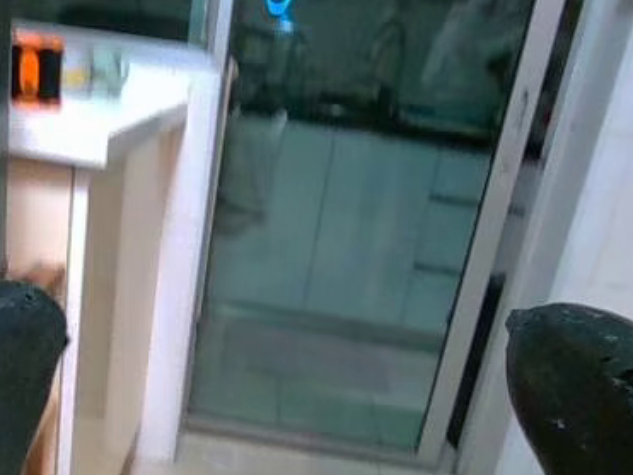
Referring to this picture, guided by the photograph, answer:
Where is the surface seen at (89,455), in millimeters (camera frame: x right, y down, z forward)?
(-324, 311, 947)

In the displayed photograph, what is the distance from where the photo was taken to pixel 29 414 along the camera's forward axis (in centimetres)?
8.4

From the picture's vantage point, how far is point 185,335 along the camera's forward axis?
1286mm

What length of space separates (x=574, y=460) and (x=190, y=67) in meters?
1.164

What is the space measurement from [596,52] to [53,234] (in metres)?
0.982

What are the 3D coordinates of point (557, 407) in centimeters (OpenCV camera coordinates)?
(3.0, 2.1, 9.0)

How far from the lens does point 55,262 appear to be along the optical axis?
2.559 feet

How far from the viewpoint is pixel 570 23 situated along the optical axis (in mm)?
1299

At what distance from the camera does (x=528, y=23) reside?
130.2cm

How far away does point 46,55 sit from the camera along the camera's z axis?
824 mm

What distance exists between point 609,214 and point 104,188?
90.7 cm

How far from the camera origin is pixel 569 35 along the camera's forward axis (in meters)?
1.302

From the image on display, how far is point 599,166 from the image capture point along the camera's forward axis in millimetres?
1284

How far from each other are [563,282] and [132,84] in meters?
0.854

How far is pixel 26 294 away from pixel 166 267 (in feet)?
3.865

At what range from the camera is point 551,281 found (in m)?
1.323

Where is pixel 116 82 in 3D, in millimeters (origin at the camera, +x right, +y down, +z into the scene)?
(-318, -244, 1080)

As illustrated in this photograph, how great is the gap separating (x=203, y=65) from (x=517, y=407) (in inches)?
45.10
